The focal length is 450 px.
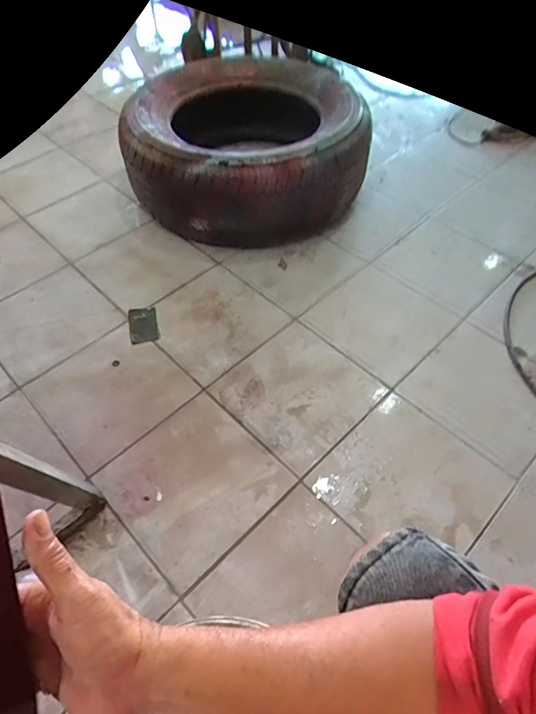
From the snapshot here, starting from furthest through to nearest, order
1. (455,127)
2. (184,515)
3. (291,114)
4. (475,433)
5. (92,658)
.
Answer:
(455,127)
(291,114)
(475,433)
(184,515)
(92,658)

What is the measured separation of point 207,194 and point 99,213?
46.5cm

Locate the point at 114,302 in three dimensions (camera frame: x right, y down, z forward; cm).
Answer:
(-39.6, -14.1, 117.1)

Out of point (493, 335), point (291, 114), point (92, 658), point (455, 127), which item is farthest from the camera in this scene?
point (455, 127)

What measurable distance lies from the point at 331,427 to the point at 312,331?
0.255 metres

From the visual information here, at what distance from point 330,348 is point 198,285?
15.00 inches

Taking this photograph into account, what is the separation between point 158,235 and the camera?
133.6 centimetres

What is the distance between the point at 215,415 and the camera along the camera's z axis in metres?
0.972

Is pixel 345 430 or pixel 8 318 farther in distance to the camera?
pixel 8 318

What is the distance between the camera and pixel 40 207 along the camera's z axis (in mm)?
1500

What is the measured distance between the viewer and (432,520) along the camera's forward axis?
0.841 meters

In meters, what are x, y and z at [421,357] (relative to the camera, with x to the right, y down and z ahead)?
(0.361, 0.001, 1.068)

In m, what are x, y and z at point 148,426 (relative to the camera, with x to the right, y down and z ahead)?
(-0.254, 0.149, 0.966)

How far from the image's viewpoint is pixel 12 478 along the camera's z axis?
2.092 ft

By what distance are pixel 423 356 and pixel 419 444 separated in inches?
9.26

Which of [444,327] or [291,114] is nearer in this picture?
[444,327]

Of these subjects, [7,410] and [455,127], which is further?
[455,127]

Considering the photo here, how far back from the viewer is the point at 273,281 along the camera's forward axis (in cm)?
120.6

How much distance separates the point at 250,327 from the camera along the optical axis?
43.65 inches

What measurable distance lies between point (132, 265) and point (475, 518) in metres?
1.038

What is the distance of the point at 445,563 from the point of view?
380 millimetres

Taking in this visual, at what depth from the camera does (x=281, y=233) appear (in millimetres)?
1232

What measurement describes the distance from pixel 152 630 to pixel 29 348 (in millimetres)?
945
